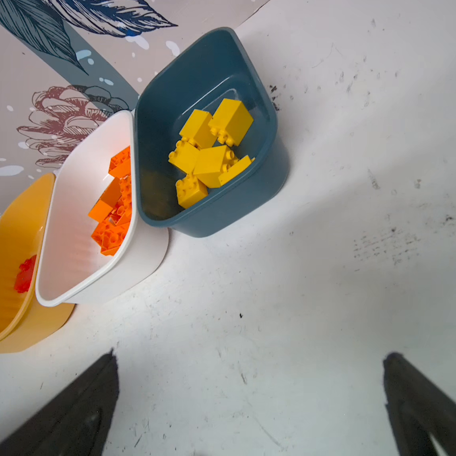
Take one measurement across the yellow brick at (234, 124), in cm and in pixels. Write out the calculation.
True span: about 4.4 cm
Edges: (215, 112), (246, 132)
Span in the image = sqrt((246 - 215)^2 + (132 - 112)^2) = 37 px
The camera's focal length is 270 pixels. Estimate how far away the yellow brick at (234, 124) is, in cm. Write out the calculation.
Depth = focal length * true span / span in the image = 270 * 4.4 / 37 = 32.1 cm
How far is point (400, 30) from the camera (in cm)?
28.3
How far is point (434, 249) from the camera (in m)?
0.192
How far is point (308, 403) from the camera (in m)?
0.192
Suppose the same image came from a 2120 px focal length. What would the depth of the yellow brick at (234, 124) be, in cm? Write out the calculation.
Depth = focal length * true span / span in the image = 2120 * 4.4 / 37 = 252.1 cm
